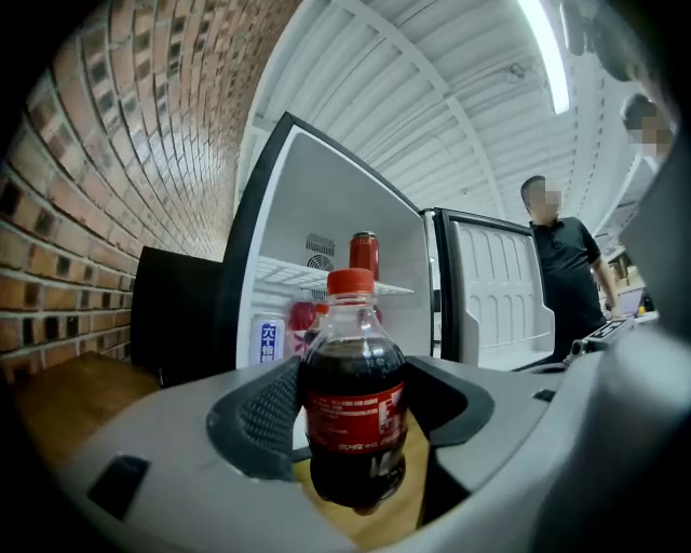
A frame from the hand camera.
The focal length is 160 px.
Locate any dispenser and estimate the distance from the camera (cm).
no dispenser visible
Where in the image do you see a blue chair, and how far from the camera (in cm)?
not visible
